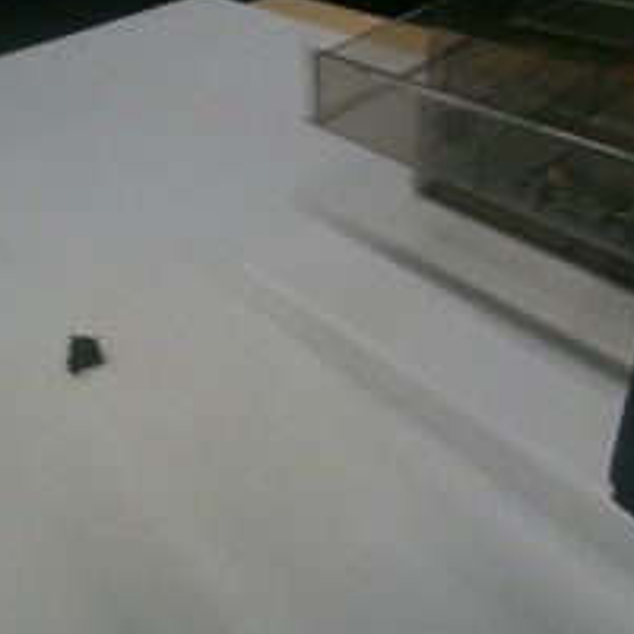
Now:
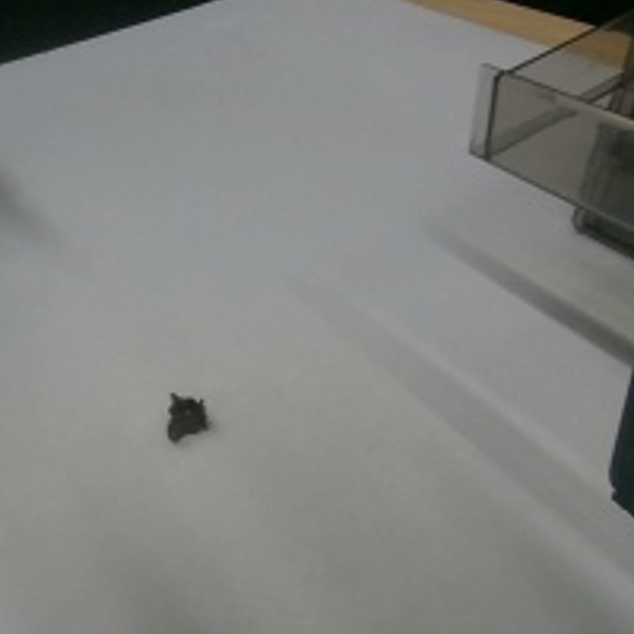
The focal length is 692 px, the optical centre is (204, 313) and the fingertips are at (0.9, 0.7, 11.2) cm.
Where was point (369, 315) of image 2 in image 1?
[245, 270]
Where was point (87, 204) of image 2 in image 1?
out of view
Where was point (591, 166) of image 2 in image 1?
[421, 137]
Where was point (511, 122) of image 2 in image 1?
[338, 95]
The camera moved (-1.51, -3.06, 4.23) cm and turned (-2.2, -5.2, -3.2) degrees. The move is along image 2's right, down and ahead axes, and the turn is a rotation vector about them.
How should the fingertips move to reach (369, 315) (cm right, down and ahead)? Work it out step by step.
Same point in image 1: (245, 270)
Lens distortion: small
Without the rotation = (245, 270) rotated by (2.2, 5.2, 3.2) degrees = (312, 247)
Shift in y = 247 - 315 = -68 px
Pixels from centre = 247 - 313 = -66 px
Depth = (focal length * move down - pixels from centre * move ahead) / shift = (692 * (-3.06) - (-66) * 4.23) / (-68) = (-2117.52 - (-279.18)) / (-68) = -1838.34 / (-68) = 27.0 cm
Right of the camera = (x - centre x) * depth / focal length = (369 - 204) * 27.0 / 692 = 6.4 cm
Down from the camera = (y - centre y) * depth / focal length = (315 - 313) * 27.0 / 692 = 0.1 cm
From the fingertips = (right, down, depth) - fingertips = (6.4, 0.1, 27.0) - (0.9, 0.7, 11.2) = (5.5, -0.6, 15.8) cm
Between the fingers? no
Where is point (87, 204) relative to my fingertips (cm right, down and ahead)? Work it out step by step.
Same point in image 1: out of view, so can't triangulate
Depth by eye ≈ 34.1 cm
Right of the camera = (x - centre x) * depth / focal length = (87 - 204) * 34.1 / 692 = -5.8 cm
Down from the camera = (y - centre y) * depth / focal length = (204 - 313) * 34.1 / 692 = -5.4 cm
From the fingertips = (right, down, depth) - fingertips = (-5.8, -5.4, 34.1) - (0.9, 0.7, 11.2) = (-6.7, -6.1, 22.9) cm
Between the fingers? no
